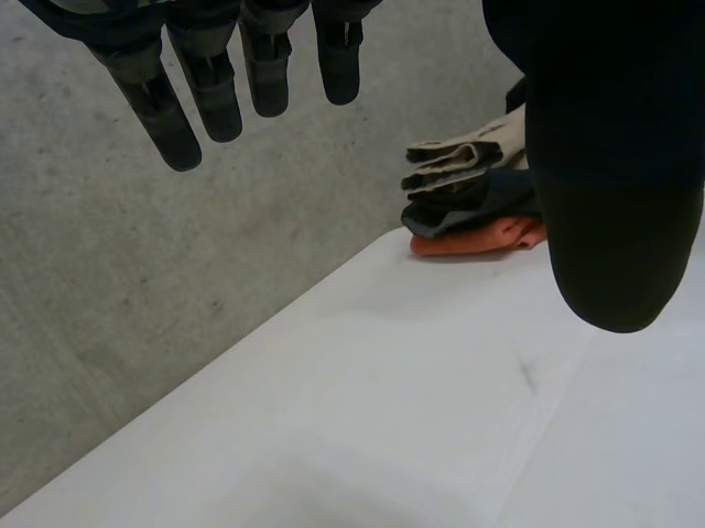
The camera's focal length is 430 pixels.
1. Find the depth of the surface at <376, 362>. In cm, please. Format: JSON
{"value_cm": 48.0}
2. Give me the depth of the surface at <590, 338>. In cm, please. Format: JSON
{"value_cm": 37.4}
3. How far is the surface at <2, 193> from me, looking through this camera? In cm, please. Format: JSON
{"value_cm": 53.9}
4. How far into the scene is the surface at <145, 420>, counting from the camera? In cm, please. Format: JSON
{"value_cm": 60.1}
